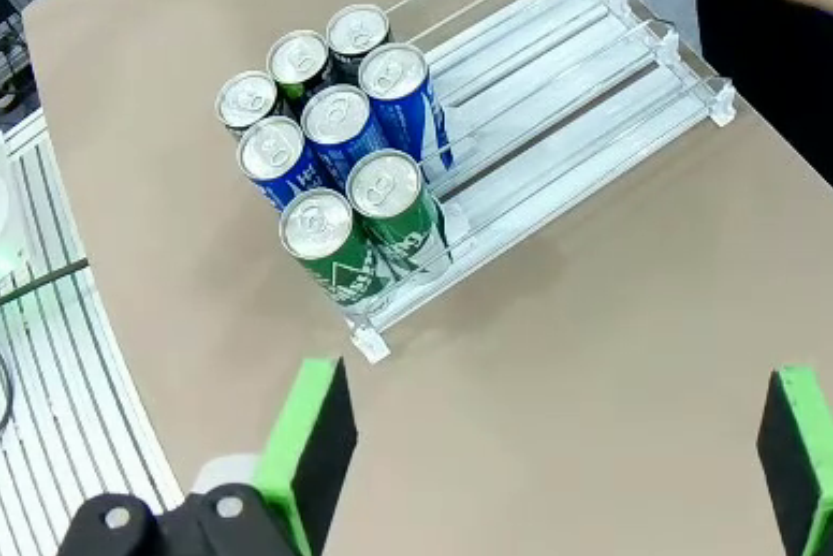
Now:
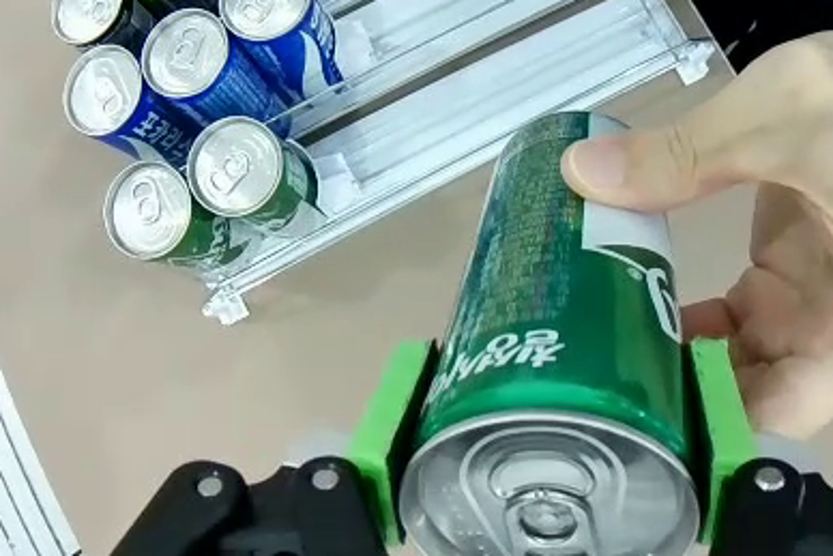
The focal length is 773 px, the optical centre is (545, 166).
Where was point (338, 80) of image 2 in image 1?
[448, 152]
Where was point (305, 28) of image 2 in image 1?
[425, 92]
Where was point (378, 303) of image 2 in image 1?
[500, 326]
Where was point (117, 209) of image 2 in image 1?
[289, 230]
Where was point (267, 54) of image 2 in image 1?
[397, 115]
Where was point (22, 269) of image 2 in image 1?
[180, 345]
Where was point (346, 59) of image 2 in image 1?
[453, 140]
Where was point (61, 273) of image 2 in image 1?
[217, 344]
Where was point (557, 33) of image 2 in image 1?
[612, 104]
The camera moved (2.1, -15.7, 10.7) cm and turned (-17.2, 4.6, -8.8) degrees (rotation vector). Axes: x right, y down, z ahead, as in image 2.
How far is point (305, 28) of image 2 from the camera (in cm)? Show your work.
Match in image 1: (425, 92)
Lens distortion: too large to triangulate
Depth by eye ≈ 40.6 cm
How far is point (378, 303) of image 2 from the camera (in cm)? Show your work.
Match in image 1: (500, 326)
Lens distortion: small
With the camera's turn undone = (500, 326) rotated by (17.2, -4.6, 8.8) degrees = (432, 79)
Disparity in y = 79 − 303 = -224 px
Pixels from centre = 79 − 166 = -87 px
Depth = (focal length × move down − pixels from centre × move ahead) / disparity = (773 × (-15.7) − (-87) × 10.7) / (-224) = (-12136.1 − (-930.9)) / (-224) = -11205.2 / (-224) = 50.0 cm
